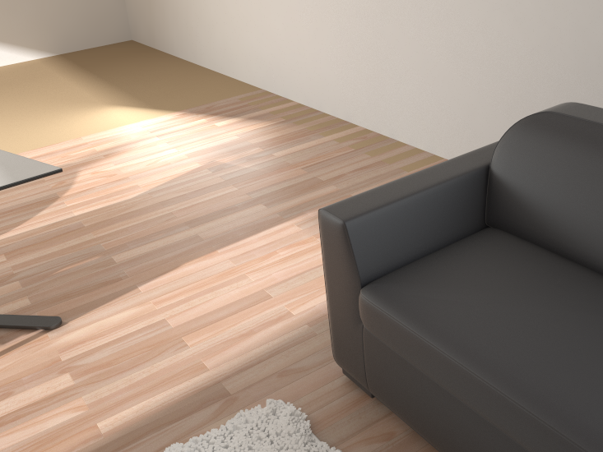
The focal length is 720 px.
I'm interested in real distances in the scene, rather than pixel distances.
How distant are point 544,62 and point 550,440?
86.0 inches

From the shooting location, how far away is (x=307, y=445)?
2.32m

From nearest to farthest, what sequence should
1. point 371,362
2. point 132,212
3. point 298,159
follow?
point 371,362
point 132,212
point 298,159

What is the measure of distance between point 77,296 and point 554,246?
6.80 feet

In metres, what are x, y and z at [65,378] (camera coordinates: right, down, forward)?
(-0.86, 0.55, 2.81)

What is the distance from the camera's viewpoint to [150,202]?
4139 millimetres

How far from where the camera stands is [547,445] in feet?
5.59

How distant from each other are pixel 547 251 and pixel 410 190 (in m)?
0.47

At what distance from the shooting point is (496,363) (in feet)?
6.10

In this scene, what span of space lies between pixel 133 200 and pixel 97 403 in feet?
5.65

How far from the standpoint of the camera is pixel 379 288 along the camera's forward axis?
2.23 metres

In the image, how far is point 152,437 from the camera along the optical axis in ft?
8.13

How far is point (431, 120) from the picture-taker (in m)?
4.25

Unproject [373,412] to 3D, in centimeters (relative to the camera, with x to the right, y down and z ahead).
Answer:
(24, 59, 246)

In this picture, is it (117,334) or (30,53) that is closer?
(117,334)

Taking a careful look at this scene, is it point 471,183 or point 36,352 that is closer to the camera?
point 471,183

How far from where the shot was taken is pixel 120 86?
653 centimetres

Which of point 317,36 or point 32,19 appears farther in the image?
point 32,19

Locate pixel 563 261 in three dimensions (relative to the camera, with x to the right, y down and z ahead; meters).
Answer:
(0.80, 0.11, 2.22)

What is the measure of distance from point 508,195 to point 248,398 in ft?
3.67

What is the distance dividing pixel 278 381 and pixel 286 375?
4 cm

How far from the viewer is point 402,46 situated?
13.9ft

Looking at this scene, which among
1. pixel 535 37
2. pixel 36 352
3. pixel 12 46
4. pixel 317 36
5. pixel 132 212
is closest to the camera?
pixel 36 352
